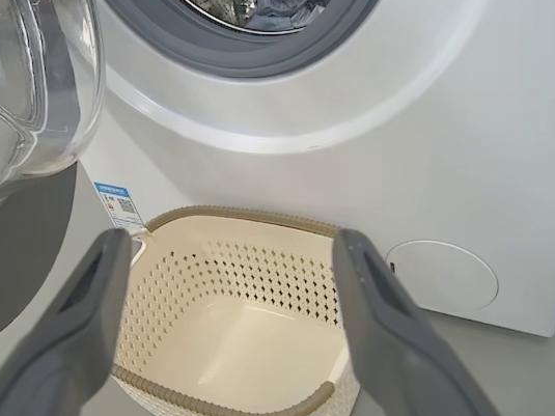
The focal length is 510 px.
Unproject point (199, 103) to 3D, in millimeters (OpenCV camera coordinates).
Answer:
(-81, -109, 519)

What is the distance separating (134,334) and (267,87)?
1.002ft

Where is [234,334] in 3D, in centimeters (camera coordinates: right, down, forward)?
(-5.2, 14.9, 61.5)

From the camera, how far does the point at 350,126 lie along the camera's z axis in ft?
1.50

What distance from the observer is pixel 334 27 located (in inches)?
15.93

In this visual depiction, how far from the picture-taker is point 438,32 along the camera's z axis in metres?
0.38

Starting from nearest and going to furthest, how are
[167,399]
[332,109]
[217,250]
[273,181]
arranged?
[167,399] < [332,109] < [273,181] < [217,250]

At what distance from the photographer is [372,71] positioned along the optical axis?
41.9 cm

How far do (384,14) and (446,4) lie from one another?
0.04 meters

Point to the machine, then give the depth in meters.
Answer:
(484, 101), 0.383 meters

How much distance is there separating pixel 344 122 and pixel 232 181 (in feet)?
0.50

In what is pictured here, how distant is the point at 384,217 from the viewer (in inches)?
19.75

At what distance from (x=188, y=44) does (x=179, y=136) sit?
0.11 metres

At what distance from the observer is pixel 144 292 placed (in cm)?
56.9

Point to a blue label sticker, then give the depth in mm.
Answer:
(116, 202), 691 mm

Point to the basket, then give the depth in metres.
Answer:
(227, 413), 0.384 metres

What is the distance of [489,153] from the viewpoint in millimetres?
411

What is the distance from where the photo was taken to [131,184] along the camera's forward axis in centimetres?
64.6

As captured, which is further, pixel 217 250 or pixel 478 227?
pixel 217 250
